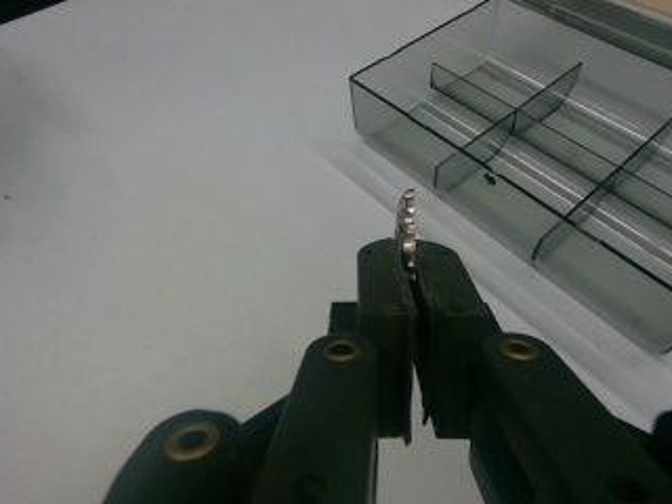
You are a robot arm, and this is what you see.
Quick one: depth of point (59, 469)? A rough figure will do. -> 18 cm
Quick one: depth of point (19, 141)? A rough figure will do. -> 29 cm
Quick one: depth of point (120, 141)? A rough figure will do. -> 29 cm
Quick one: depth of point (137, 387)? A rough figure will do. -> 19 cm
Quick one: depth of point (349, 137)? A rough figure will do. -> 27 cm
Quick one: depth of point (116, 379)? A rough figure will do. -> 20 cm
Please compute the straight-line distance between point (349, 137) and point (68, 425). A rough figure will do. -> 20 cm
